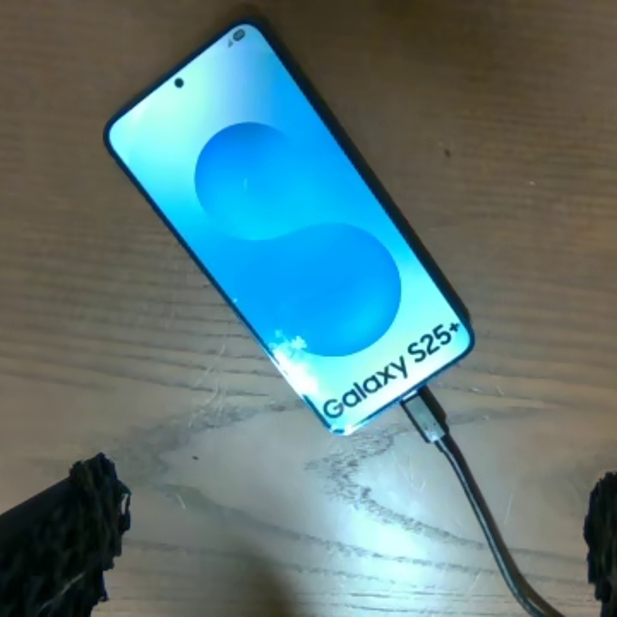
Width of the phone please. Approx. 7.5 centimetres
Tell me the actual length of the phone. Approx. 15.5 centimetres
